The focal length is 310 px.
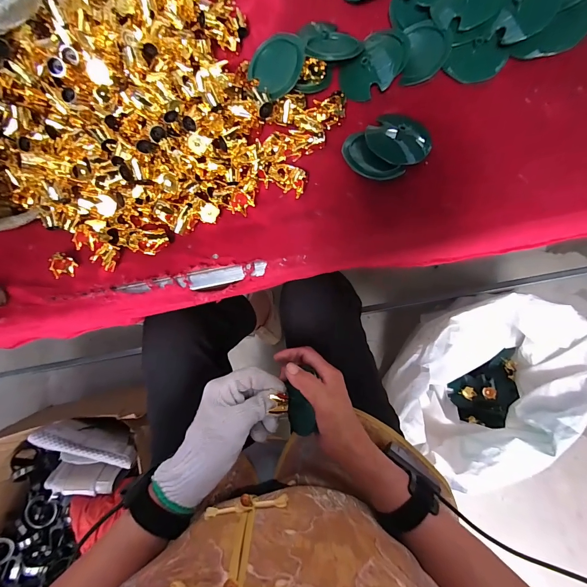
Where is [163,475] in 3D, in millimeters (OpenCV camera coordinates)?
(-131, 184, 316)

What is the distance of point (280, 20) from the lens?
0.448 m

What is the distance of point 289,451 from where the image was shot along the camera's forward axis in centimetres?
40.0

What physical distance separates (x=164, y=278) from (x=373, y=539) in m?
0.342

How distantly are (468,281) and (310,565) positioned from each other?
3.201 feet

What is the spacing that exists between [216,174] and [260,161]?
5.6 centimetres

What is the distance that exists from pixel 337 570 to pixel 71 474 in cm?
71.7

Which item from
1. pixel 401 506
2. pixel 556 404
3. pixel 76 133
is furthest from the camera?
pixel 556 404

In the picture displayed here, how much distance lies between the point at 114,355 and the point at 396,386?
98.3 cm

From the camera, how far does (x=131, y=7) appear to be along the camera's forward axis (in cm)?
41.4

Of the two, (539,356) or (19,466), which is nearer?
(539,356)

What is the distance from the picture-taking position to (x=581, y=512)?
0.915 metres

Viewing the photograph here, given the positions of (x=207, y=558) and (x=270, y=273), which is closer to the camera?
(x=207, y=558)

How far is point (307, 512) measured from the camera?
0.945 feet

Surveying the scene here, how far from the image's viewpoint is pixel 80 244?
40.8 centimetres

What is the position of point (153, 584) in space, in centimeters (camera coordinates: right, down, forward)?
(-10.1, 21.1, 22.7)

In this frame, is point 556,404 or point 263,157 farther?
point 556,404

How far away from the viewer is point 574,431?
54.4 cm

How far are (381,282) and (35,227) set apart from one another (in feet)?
3.255

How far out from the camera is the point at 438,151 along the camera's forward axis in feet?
1.191

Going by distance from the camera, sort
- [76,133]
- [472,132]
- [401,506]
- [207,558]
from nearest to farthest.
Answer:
[207,558] < [401,506] < [472,132] < [76,133]

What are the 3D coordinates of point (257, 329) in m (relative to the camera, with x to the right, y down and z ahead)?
(-0.095, 0.096, 0.830)

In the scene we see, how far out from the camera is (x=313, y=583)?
21.9 centimetres
